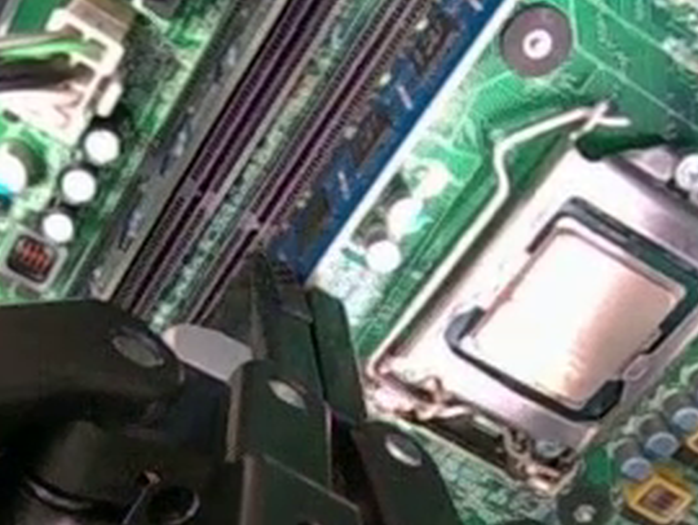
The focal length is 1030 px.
how far away is point x=239, y=3 from the camera in this shot
0.177 meters
Estimate, in the real 3D scene, the distance from point x=133, y=471 to point x=239, y=3.
0.093 meters
From the camera, how far is point x=590, y=384?
0.214 meters
Depth of point x=567, y=177 from the viewer?
0.195 meters
camera to point x=559, y=422 distance pls
0.218 meters
